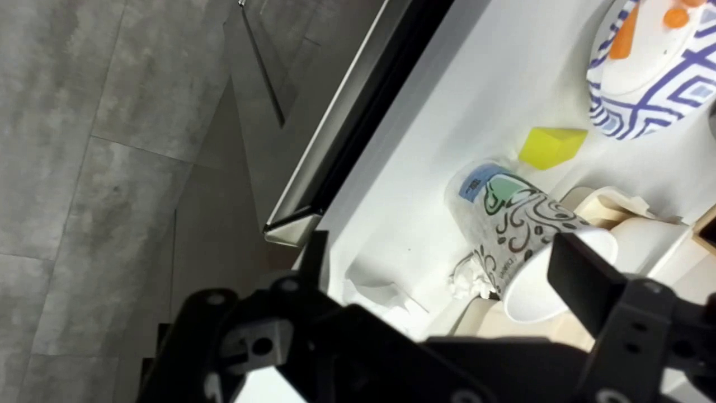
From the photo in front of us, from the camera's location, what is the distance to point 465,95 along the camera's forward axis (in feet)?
0.998

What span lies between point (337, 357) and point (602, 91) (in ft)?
1.056

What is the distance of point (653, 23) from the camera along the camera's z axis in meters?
0.305

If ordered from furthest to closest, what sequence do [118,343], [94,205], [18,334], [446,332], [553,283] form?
[118,343], [18,334], [94,205], [446,332], [553,283]

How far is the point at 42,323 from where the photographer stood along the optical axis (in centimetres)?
130.0

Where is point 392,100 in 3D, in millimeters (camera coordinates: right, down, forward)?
(24, -79, 317)

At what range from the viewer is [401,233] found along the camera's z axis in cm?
36.9

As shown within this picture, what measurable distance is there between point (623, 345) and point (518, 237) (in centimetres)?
19.3

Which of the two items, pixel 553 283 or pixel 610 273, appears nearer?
pixel 610 273

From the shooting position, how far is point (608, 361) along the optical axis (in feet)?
0.257

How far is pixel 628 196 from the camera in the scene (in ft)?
1.276

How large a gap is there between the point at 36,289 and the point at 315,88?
1.308m

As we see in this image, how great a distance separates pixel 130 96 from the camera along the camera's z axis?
3.308ft

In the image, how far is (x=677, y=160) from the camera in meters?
0.422

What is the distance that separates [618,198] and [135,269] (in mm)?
1335

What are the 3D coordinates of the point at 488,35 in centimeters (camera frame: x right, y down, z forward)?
(8.7, -11.5, 28.1)

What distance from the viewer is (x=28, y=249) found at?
45.11 inches

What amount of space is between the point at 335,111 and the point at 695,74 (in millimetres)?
278

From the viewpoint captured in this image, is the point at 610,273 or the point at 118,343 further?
the point at 118,343

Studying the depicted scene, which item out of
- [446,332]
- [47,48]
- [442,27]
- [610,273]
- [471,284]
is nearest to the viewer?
[610,273]

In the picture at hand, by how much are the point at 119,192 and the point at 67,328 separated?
56.5 centimetres

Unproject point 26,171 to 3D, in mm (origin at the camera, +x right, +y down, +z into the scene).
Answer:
(-837, -78, 1027)

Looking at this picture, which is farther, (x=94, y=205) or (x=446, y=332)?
(x=94, y=205)
